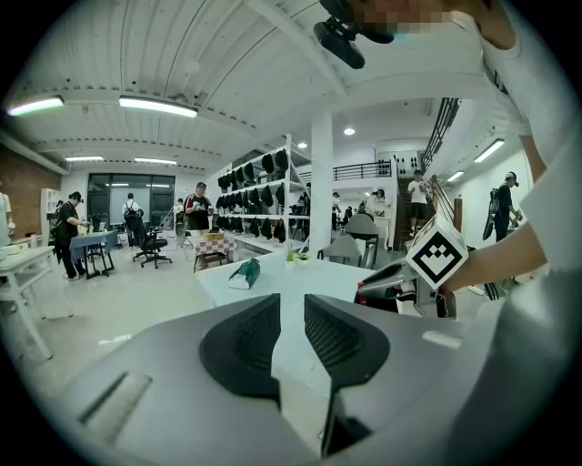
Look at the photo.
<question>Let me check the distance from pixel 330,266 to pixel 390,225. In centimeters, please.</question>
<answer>284.1 cm</answer>
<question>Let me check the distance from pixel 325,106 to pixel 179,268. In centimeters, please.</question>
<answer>368.3 cm</answer>
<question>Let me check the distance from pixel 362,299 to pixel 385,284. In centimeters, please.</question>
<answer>6.2 cm</answer>
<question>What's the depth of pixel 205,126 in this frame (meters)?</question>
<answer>2.107 m</answer>
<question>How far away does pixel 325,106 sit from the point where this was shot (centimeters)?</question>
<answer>156.3 cm</answer>
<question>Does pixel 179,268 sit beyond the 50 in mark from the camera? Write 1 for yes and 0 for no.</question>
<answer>1</answer>
